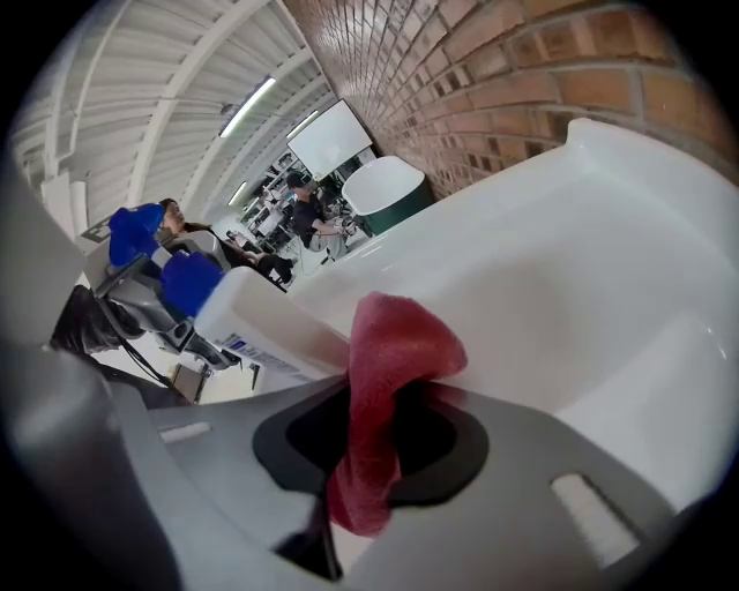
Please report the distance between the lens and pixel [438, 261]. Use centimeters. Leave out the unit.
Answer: 16.0
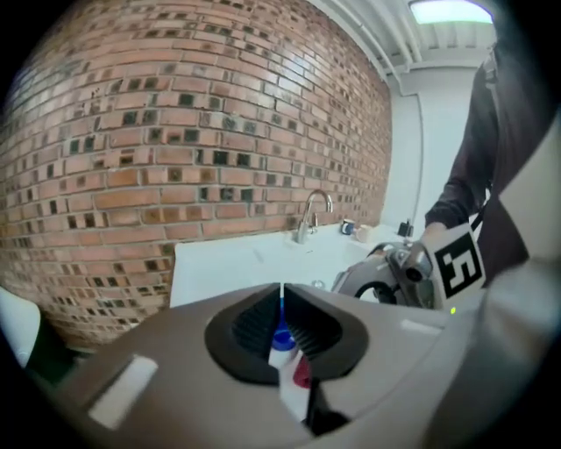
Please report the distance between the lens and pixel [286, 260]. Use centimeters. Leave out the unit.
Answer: 49.2
